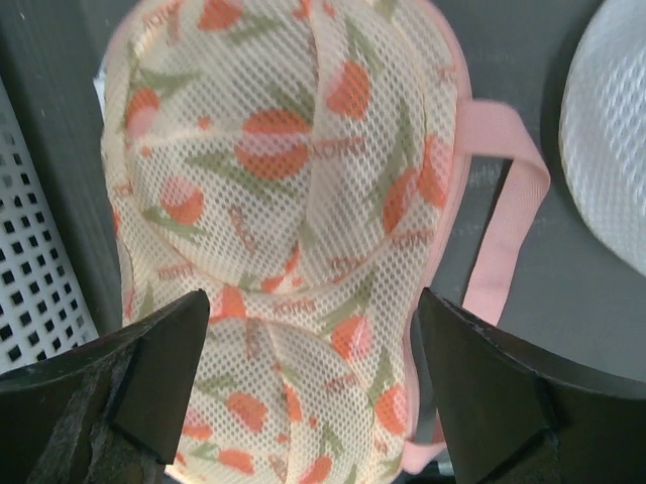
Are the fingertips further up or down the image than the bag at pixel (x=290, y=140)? Down
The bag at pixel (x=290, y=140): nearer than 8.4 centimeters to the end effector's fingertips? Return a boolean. True
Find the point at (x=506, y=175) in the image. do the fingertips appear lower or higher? Lower
